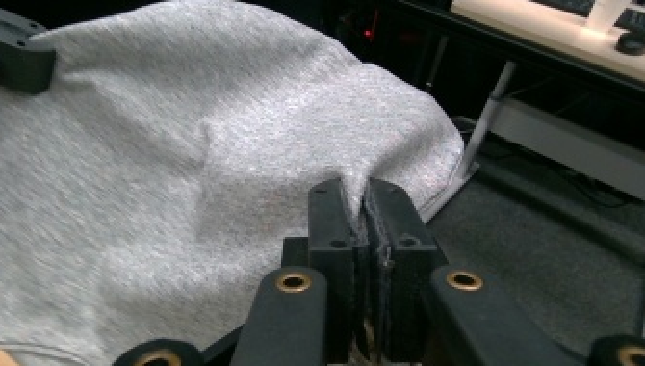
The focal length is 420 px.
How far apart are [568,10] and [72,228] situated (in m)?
1.248

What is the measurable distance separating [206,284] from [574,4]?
4.139 ft

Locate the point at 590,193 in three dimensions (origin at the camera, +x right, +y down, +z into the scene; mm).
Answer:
(1102, 44, 1724)

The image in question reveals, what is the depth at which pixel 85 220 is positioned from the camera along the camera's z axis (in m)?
0.189

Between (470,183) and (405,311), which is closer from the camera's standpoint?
(405,311)

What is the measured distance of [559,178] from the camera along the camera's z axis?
1809 mm

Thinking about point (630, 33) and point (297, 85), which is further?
point (630, 33)

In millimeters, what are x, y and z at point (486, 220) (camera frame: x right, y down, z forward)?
(600, 138, 1540)

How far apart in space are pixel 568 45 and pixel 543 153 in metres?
0.665

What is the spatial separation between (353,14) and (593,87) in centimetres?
125.9

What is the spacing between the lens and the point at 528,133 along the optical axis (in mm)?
1470

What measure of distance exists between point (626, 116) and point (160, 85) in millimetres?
1882

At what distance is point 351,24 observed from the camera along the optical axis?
6.170 ft

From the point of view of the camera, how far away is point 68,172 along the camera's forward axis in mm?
189

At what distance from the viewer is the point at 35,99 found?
0.596 feet

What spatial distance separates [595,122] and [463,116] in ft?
1.800

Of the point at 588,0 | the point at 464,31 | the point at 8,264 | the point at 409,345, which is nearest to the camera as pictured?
the point at 409,345

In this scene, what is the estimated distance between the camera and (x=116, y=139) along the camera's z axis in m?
0.195

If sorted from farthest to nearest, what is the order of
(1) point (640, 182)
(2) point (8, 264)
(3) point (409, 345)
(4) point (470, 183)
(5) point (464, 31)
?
(4) point (470, 183) → (1) point (640, 182) → (5) point (464, 31) → (2) point (8, 264) → (3) point (409, 345)

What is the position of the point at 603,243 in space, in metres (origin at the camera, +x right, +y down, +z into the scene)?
(1.033, 0.223, 1.537)

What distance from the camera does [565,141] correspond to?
4.631 ft

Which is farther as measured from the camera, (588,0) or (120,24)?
(588,0)

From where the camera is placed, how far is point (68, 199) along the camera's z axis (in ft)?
0.622
